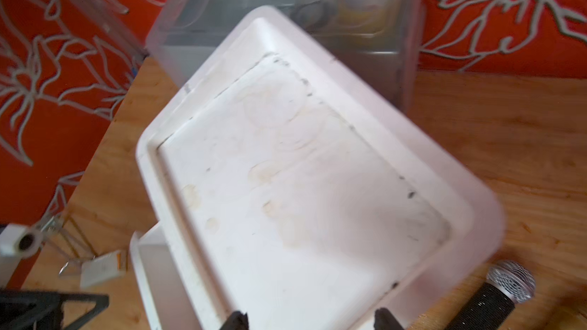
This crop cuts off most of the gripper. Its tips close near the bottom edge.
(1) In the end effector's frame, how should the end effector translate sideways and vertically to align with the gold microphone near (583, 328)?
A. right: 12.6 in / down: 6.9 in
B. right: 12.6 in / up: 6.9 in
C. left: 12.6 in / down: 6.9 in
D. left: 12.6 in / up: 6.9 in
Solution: A
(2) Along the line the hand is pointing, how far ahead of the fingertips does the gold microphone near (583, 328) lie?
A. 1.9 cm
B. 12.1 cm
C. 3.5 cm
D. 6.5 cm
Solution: B
